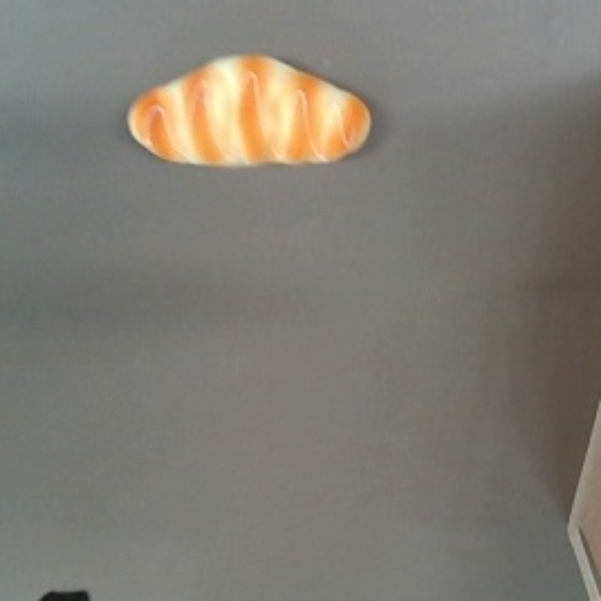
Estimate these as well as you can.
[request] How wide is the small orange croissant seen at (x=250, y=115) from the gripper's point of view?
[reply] I'd estimate 6.1 cm.
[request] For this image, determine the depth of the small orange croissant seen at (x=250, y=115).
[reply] Close to 48.4 cm.
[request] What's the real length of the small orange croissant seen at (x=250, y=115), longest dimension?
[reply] About 13.6 cm, I think.
